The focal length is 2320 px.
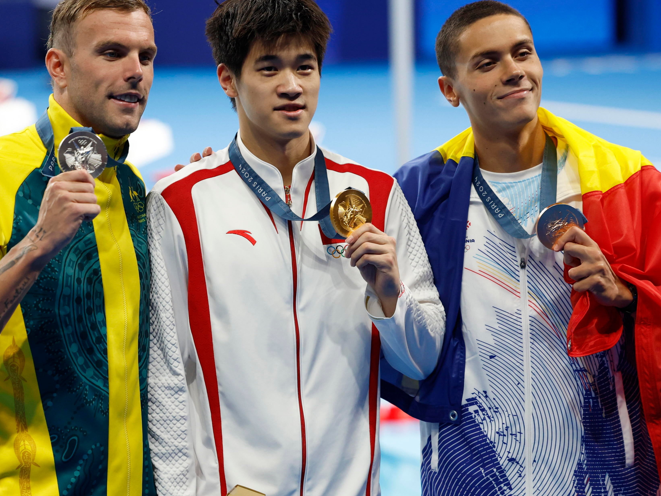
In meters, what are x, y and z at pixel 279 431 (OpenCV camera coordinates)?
(-0.10, 0.36, 4.57)

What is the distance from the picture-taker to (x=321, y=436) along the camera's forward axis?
460cm

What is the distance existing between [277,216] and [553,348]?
2.30 feet

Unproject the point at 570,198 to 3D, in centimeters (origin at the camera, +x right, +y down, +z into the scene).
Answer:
(52, -11, 505)

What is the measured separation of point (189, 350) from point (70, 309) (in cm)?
26

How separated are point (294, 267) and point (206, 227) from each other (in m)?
0.20

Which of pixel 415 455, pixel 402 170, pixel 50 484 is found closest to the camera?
pixel 50 484

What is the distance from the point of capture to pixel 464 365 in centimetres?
499

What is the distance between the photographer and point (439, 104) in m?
37.6

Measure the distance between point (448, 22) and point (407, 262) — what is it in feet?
2.18

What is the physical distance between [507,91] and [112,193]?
0.88 m

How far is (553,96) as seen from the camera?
3637 cm

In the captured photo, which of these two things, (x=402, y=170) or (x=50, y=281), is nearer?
(x=50, y=281)

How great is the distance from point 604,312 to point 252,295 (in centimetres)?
76

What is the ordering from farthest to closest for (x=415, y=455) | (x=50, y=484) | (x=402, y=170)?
1. (x=415, y=455)
2. (x=402, y=170)
3. (x=50, y=484)

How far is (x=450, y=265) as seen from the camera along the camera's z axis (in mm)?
4980

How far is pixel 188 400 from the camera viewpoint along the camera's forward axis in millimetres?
4591

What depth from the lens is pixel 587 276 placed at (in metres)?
4.72

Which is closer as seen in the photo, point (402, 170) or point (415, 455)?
point (402, 170)

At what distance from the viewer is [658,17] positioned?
55.5 meters

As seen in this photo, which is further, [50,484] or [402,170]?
[402,170]

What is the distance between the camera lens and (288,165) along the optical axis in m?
4.82

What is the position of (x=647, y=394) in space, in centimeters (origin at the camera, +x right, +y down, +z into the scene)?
(66, 30, 482)
